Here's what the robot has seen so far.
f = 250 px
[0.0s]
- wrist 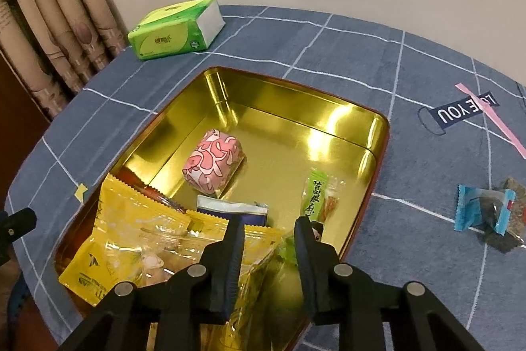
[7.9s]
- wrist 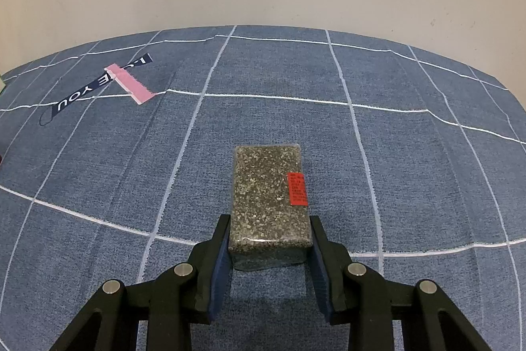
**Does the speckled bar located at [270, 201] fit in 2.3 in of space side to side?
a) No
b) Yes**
b) Yes

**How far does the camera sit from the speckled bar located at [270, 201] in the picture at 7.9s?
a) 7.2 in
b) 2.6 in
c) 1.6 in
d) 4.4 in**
d) 4.4 in

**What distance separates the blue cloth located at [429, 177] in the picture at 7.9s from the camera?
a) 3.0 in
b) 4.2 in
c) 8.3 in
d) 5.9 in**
d) 5.9 in

